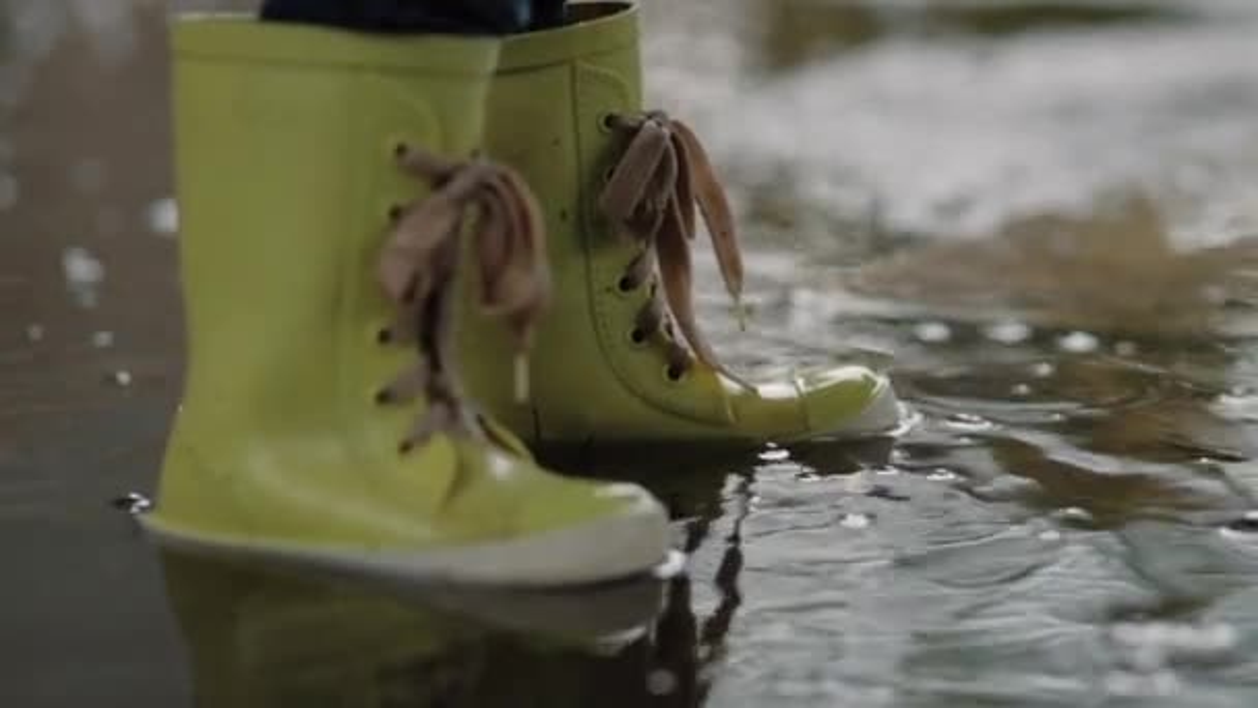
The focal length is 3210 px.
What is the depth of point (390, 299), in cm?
144.6
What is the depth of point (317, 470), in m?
1.46
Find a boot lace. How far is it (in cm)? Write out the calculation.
Location: (435, 280)
Edge pixels: (423, 441), (476, 160)
Size in the image = √((476 − 423)² + (441 − 160)²) = 286 px
Real size ≈ 12.8 cm
Distance = focal length × real size / size in the image = 3210 × 12.8 / 286 = 143.7 cm
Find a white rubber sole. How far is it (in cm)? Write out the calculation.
Location: (458, 564)
Edge pixels: (143, 526), (665, 555)
Size in the image = √((665 − 143)² + (555 − 526)²) = 523 px
Real size ≈ 23.1 cm
Distance = focal length × real size / size in the image = 3210 × 23.1 / 523 = 141.8 cm
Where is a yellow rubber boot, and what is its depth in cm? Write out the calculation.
Location: (358, 319)
Edge pixels: (263, 25), (437, 576)
Size in the image = √((437 − 263)² + (576 − 25)²) = 578 px
Real size ≈ 26.2 cm
Distance = focal length × real size / size in the image = 3210 × 26.2 / 578 = 145.5 cm
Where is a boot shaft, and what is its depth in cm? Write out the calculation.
Location: (303, 199)
Edge pixels: (257, 415), (340, 34)
Size in the image = √((340 − 257)² + (415 − 34)²) = 390 px
Real size ≈ 17.8 cm
Distance = focal length × real size / size in the image = 3210 × 17.8 / 390 = 146.5 cm
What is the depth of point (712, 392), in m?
1.65
